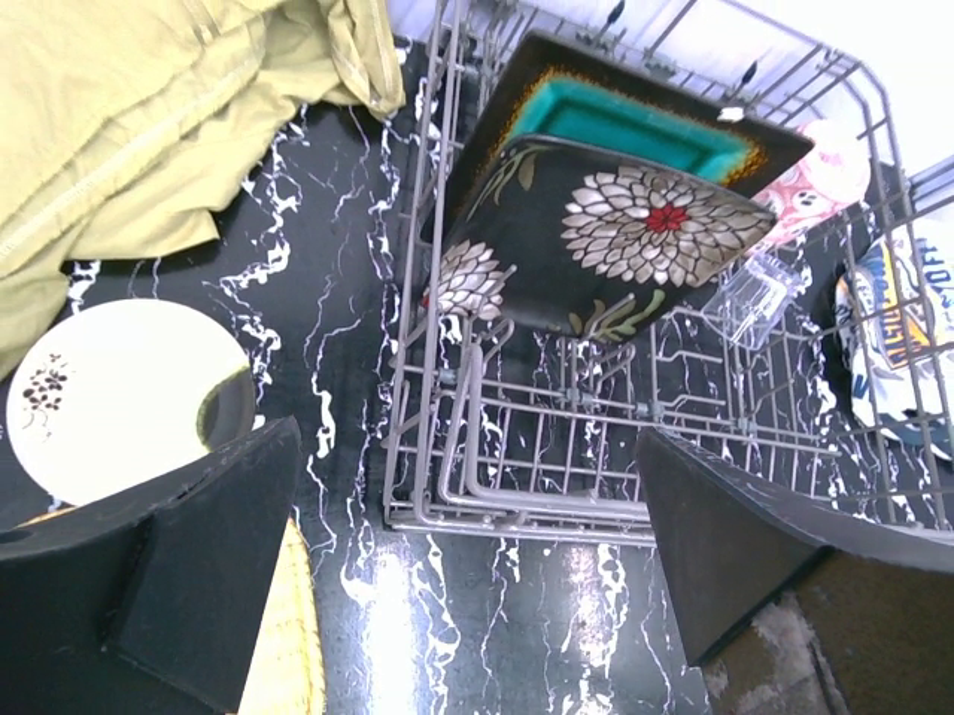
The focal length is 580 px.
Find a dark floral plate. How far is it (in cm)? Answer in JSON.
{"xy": [582, 239], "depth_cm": 40.9}
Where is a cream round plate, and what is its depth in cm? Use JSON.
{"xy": [134, 388], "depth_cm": 41.1}
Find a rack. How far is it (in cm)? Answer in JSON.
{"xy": [515, 420], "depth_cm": 51.5}
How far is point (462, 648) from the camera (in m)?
0.45
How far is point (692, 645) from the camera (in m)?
0.11
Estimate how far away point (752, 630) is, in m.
0.09
